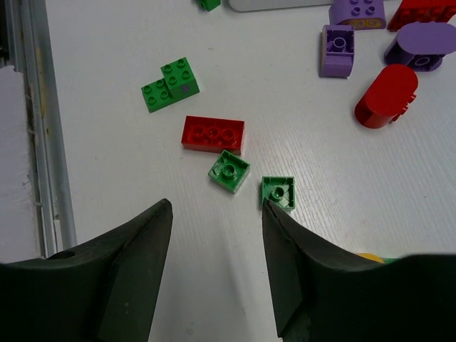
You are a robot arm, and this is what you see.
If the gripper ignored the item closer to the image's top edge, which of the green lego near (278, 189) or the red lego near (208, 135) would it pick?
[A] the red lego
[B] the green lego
[B]
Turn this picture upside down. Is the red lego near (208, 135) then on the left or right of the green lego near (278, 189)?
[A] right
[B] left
[A]
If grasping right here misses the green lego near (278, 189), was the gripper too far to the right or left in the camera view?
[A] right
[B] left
[B]
